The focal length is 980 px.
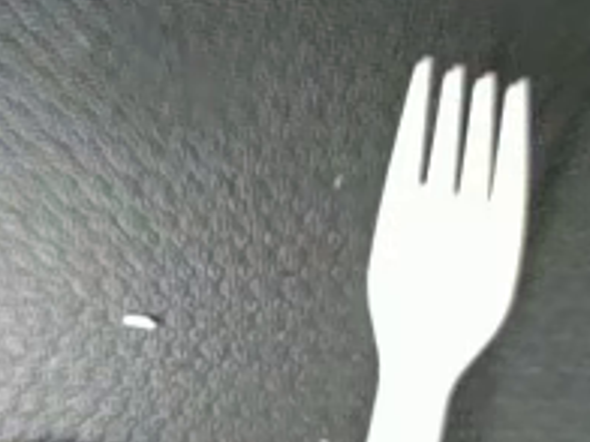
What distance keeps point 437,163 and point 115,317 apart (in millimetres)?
78

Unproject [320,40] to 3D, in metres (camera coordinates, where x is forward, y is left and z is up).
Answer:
(0.182, -0.006, 0.032)

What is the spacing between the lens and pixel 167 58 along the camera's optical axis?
194mm

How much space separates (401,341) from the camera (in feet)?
0.626

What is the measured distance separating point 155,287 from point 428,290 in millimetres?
58

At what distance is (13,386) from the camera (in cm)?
22.8

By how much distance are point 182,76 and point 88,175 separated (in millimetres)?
30

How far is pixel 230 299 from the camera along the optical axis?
20.3 centimetres

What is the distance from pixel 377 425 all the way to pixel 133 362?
0.054 metres

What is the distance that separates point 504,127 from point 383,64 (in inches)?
0.96

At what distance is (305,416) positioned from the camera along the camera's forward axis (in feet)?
0.667

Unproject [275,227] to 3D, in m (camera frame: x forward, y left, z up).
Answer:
(0.195, 0.003, -0.001)

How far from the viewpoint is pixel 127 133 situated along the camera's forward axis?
0.661 ft

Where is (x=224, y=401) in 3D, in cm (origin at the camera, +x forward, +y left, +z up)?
(21.0, 1.4, -3.8)

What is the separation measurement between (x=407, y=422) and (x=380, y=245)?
37 mm

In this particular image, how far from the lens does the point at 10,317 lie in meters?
0.223

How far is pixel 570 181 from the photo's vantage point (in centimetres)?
17.1

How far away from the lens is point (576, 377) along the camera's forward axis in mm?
179
